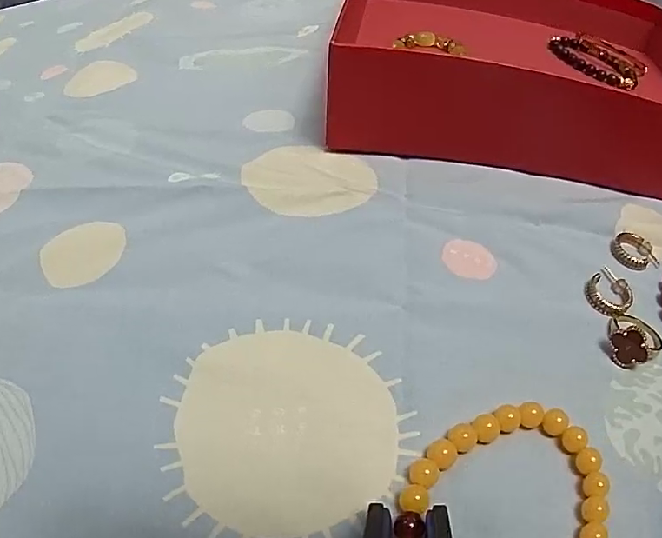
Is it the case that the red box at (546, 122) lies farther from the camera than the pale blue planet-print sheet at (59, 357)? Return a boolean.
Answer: True
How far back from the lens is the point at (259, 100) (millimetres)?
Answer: ~258mm.
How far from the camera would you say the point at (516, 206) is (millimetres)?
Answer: ~203mm.
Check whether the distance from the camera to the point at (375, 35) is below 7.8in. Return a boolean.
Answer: False
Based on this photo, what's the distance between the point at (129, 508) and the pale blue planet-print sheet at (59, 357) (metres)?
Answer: ~0.057m.
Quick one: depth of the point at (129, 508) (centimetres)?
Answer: ~11.9cm.
